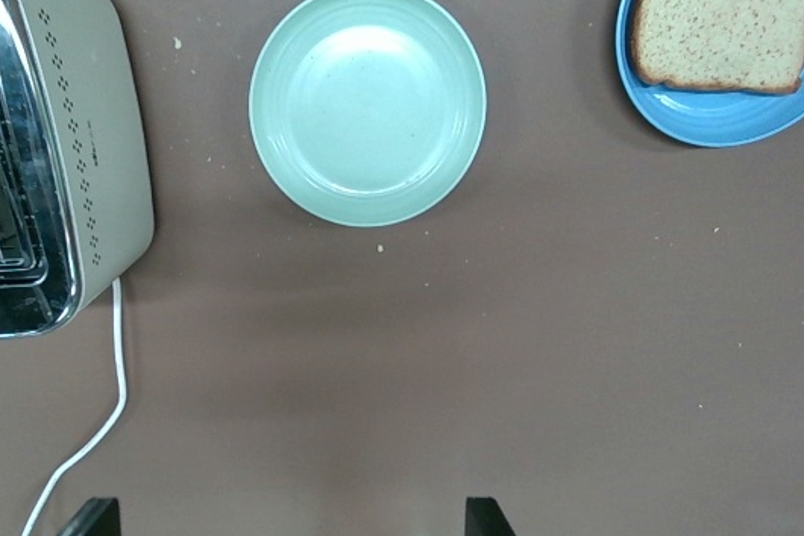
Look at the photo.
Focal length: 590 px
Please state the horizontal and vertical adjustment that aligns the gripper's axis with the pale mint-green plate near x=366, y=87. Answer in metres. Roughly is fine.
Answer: Right 0.04m / up 0.20m
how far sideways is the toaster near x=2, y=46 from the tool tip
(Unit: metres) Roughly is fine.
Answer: Left 0.18m
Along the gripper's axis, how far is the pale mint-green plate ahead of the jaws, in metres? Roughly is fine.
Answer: Approximately 0.36m
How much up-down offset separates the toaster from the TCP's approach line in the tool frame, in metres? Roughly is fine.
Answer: Up 0.19m
